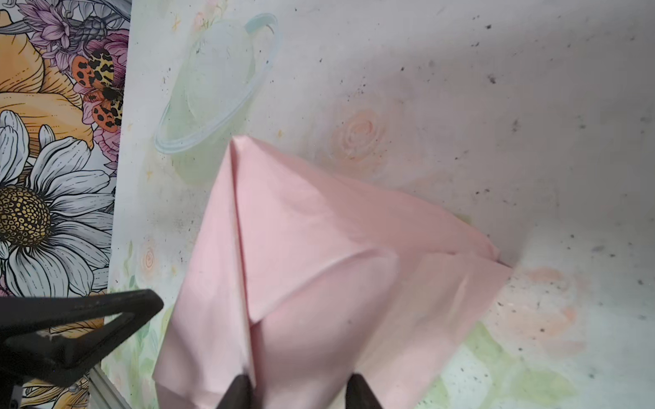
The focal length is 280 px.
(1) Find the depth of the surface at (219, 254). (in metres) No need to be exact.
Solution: 0.10 m or so.
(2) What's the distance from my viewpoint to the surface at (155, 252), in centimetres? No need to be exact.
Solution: I'd say 40 cm.
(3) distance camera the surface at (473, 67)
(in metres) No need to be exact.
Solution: 0.19 m.
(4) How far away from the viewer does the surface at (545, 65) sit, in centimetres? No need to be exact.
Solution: 17 cm, roughly.
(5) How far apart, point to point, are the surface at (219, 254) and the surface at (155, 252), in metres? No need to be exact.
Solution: My estimate is 0.38 m.
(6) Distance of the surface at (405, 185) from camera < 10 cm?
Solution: Nope.
